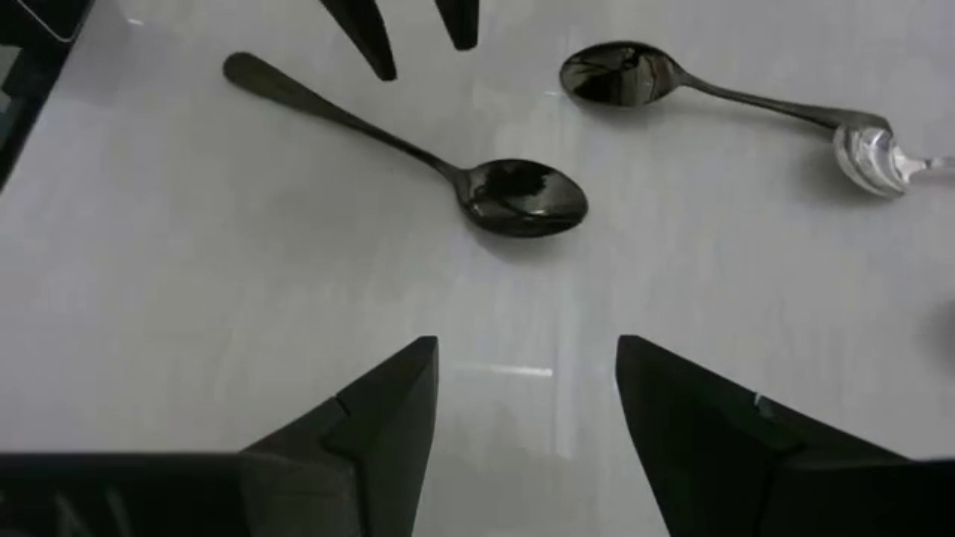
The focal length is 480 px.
Measured at the fingertips, my distance to the silver spoon at pixel (x=873, y=155) is 21.2 cm.
